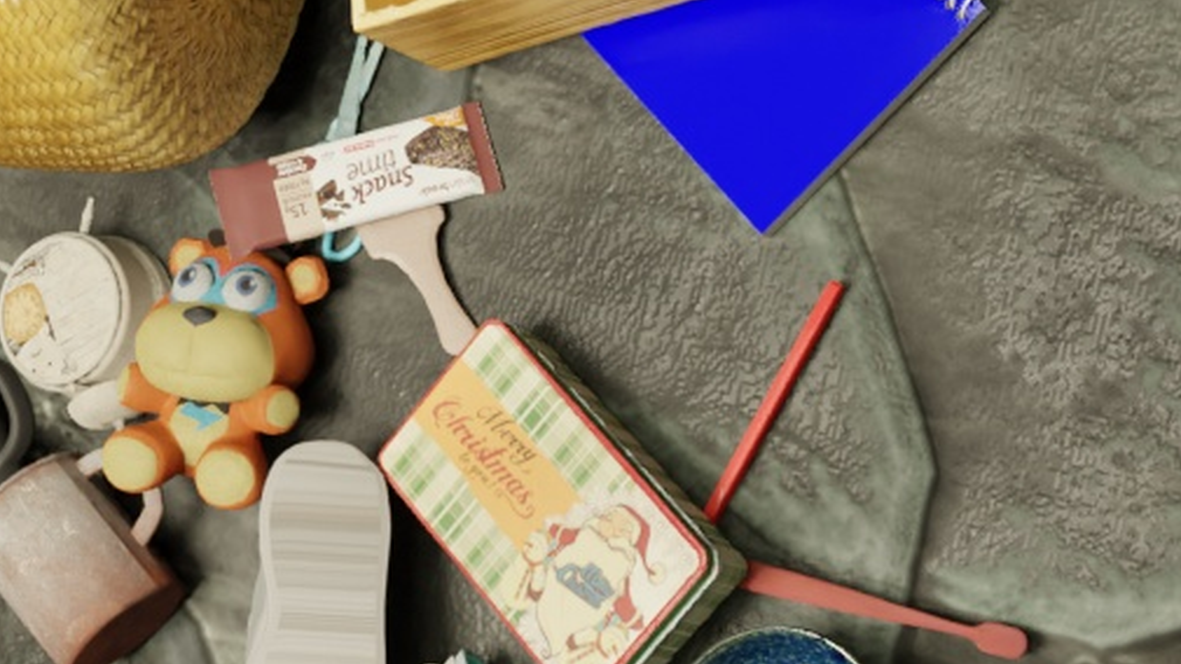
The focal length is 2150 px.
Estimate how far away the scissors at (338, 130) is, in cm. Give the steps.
Edges: (362, 36), (333, 263)
True size across the view ≈ 13.3 cm
Size in pixels = √((362 − 333)² + (263 − 36)²) = 229 px
Depth = focal length × true size ÷ size in pixels = 2150 × 13.3 ÷ 229 = 124.9 cm
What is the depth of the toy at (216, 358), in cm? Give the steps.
Edges: (269, 254), (208, 505)
True size across the view ≈ 14.8 cm
Size in pixels = √((269 − 208)² + (505 − 254)²) = 258 px
Depth = focal length × true size ÷ size in pixels = 2150 × 14.8 ÷ 258 = 123.3 cm
